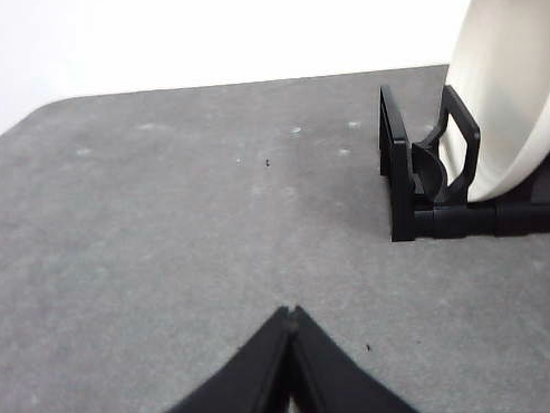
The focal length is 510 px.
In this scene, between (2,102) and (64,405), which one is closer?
(64,405)

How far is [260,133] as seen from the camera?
55.9cm

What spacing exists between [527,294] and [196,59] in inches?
21.86

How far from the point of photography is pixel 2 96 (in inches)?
29.50

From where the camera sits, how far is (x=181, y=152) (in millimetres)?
535

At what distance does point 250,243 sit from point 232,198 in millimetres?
74

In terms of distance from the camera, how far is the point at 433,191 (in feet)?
1.24

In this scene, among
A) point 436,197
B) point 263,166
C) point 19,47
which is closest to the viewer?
point 436,197

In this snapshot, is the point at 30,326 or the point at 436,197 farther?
the point at 436,197

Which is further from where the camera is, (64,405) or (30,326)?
(30,326)

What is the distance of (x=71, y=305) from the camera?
33.8 cm

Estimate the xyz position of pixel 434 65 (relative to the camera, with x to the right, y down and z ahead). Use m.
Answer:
(0.220, -0.195, 0.701)

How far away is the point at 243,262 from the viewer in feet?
1.18

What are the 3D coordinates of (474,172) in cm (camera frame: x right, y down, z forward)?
(13.7, -2.3, 34.5)

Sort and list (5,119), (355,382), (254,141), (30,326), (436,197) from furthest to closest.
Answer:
(5,119) > (254,141) > (436,197) > (30,326) > (355,382)

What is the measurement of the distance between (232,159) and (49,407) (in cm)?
29.5

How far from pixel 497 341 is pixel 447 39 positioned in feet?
1.73

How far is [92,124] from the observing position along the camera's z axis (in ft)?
2.09

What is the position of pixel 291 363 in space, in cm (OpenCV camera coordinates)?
(0.4, 3.4, 11.0)

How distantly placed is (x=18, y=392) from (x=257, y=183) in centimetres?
25.0

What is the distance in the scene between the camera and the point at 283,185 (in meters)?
0.45

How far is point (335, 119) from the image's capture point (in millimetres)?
569

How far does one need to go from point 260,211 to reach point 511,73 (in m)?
0.22
